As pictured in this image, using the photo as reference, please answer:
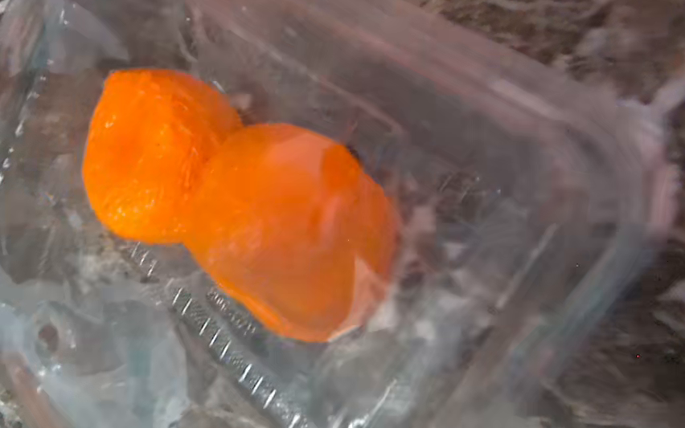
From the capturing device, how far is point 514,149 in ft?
0.520

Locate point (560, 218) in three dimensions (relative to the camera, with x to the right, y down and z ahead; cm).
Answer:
(5.4, 0.1, 15.3)

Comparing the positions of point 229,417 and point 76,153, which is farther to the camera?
point 76,153

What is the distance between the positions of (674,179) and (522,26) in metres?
0.053

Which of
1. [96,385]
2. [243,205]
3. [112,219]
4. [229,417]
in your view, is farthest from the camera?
[96,385]

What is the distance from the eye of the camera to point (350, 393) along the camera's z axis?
0.170m

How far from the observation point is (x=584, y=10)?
155mm

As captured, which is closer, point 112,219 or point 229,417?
point 112,219

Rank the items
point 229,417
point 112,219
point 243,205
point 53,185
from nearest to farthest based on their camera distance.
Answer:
1. point 243,205
2. point 112,219
3. point 229,417
4. point 53,185

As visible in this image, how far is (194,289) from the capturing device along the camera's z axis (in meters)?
0.198

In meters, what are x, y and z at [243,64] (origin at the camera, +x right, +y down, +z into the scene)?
(-0.038, -0.052, 0.199)

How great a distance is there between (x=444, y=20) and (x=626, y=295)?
85 mm

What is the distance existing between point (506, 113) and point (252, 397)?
0.380 feet

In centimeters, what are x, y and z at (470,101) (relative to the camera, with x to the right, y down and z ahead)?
(3.5, -3.0, 16.4)

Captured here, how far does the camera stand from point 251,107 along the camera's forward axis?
195 millimetres

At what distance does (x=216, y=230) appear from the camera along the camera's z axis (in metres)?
0.136

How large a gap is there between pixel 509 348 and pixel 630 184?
0.048 meters

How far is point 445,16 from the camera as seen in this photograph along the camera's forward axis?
0.169 metres

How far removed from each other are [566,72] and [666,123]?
0.083 ft

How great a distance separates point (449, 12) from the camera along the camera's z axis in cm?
16.9

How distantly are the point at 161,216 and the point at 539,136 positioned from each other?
10.6 cm

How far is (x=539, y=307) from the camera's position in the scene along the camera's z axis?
15.2 cm
